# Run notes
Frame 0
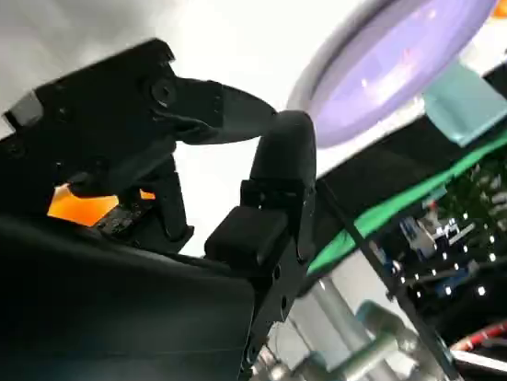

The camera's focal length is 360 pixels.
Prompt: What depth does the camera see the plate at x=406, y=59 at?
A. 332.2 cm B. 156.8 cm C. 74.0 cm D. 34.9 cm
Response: D.

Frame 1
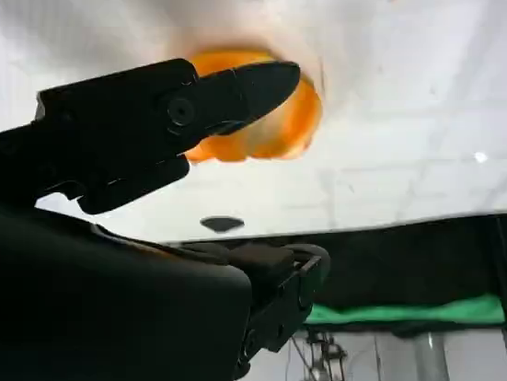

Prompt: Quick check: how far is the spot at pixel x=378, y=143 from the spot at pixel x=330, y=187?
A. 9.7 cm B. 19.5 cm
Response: A.

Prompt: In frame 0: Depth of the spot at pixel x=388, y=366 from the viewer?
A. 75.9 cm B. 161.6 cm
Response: B.

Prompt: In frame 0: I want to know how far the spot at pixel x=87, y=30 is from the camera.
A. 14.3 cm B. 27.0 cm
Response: A.

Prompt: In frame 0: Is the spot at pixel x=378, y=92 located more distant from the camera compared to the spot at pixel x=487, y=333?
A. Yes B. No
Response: B.

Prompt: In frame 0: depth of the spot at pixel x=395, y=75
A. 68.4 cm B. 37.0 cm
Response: B.

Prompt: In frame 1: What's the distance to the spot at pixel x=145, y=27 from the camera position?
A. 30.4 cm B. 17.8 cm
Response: B.

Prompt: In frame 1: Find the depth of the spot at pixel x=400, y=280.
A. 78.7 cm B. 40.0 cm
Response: A.

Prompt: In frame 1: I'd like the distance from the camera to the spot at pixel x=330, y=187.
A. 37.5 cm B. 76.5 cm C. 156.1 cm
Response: A.

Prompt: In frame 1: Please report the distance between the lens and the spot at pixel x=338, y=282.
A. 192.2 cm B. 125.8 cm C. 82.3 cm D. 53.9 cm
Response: C.

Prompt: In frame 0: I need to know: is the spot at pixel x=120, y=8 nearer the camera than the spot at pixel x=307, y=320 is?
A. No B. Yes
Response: B.

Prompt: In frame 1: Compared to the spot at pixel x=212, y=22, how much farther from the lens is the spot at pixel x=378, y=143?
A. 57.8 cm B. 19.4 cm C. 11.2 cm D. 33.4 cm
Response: C.

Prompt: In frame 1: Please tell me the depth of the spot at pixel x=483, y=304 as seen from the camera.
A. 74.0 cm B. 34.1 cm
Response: A.

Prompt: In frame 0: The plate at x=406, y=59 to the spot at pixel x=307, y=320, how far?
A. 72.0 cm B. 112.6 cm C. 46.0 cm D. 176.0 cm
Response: D.

